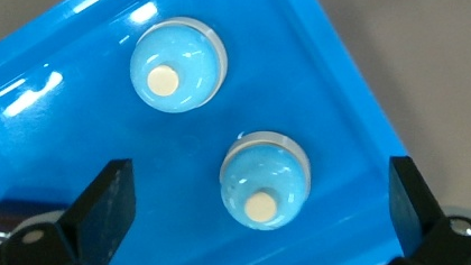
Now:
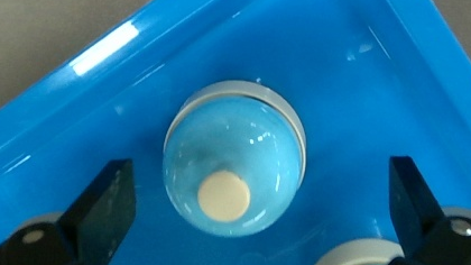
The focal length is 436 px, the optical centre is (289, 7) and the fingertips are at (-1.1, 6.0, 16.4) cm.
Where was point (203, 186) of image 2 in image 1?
[151, 73]
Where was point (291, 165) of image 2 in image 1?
[210, 73]
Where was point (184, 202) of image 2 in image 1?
[140, 84]
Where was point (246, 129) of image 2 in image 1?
[184, 46]
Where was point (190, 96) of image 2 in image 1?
[153, 23]
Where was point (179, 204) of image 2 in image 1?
[137, 86]
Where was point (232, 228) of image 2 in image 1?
[166, 102]
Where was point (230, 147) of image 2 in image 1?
[172, 54]
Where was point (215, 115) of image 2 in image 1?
[167, 34]
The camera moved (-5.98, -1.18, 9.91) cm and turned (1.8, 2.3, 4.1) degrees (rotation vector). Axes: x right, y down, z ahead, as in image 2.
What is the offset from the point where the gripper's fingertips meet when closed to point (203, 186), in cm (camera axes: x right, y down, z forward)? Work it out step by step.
In image 1: (151, 73)
Lens distortion: small
Corrected for the turn = (151, 73) rotated by (-1.8, -2.3, -4.1) degrees = (136, 99)
Parallax in y = 99 - 186 = -87 px
Pixels from centre = 99 - 7 = 92 px
Depth = (focal length * move down - pixels from centre * move ahead) / parallax = (436 * (-1.18) - 92 * 9.91) / (-87) = (-514.48 - 911.72) / (-87) = -1426.2 / (-87) = 16.4 cm
Right of the camera = (x - centre x) * depth / focal length = (203 - 289) * 16.4 / 436 = -3.2 cm
Down from the camera = (y - centre y) * depth / focal length = (186 - 7) * 16.4 / 436 = 6.7 cm
From the fingertips = (right, down, depth) - fingertips = (-3.2, 6.7, 16.4) - (-1.1, 6.0, 16.4) = (-2.1, 0.7, 0.0) cm
Between the fingers? maybe
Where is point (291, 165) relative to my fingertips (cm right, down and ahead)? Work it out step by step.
In image 1: (210, 73)
Lens distortion: small
Corrected for the turn = (210, 73) rotated by (-1.8, -2.3, -4.1) degrees = (197, 94)
Parallax in x = 197 - 291 = -94 px
Pixels from centre = 197 - 289 = -92 px
Depth = (focal length * move right - pixels from centre * move ahead) / parallax = (436 * (-5.98) - (-92) * 9.91) / (-94) = (-2607.28 - (-911.72)) / (-94) = -1695.56 / (-94) = 18.0 cm
Right of the camera = (x - centre x) * depth / focal length = (291 - 289) * 18.0 / 436 = 0.1 cm
Down from the camera = (y - centre y) * depth / focal length = (165 - 7) * 18.0 / 436 = 6.5 cm
From the fingertips = (right, down, depth) - fingertips = (0.1, 6.5, 18.0) - (-1.1, 6.0, 16.4) = (1.2, 0.5, 1.6) cm
Between the fingers? no
